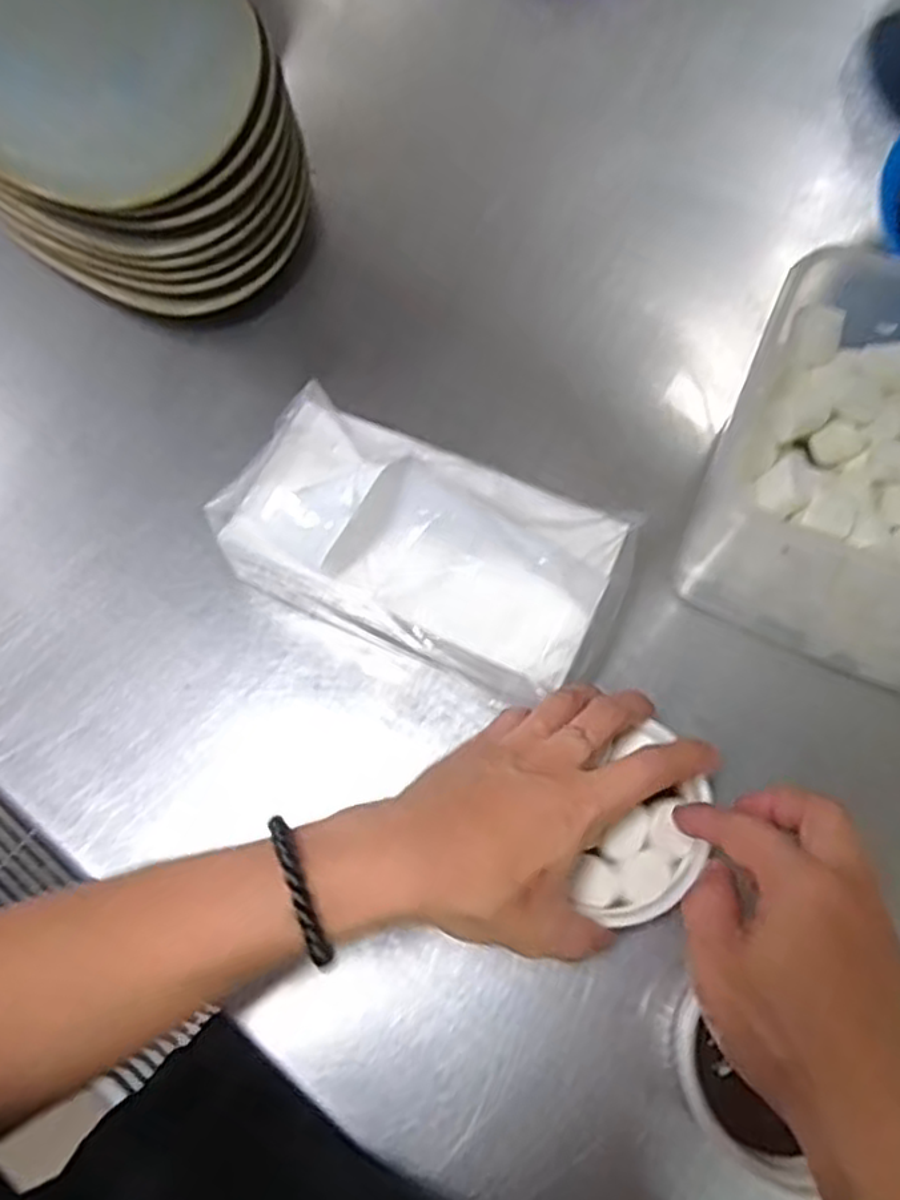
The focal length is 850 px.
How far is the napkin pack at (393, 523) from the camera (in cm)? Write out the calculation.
Opposite edges: (210, 500), (583, 663)
True size ≈ 21.6 cm
Apparent size = √((583 − 210)² + (663 − 500)²) = 407 px
Distance from the camera = focal length × true size / apparent size = 850 × 21.6 / 407 = 45.1 cm
